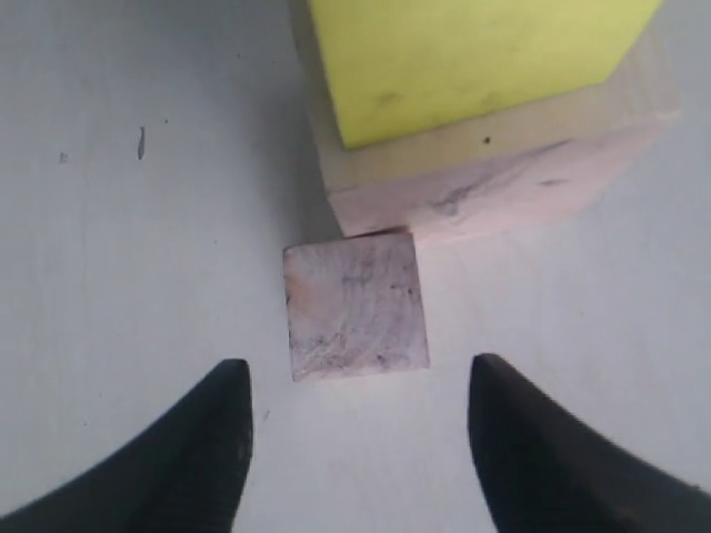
Input: Which is nearer to bumping into the top border of the picture: the smallest cube at (353,297) or the yellow cube at (413,66)?
Output: The yellow cube
Input: Ranking the objects by how close they appear to the image's bottom edge, closest first, does the smallest cube at (353,297) rank above the yellow cube at (413,66)?
Output: Yes
Input: Judging sizes from this photo as if everything were the same distance away, would you overestimate or underestimate the size of the yellow cube at (413,66) relative to the smallest cube at (353,297)?
Output: Overestimate
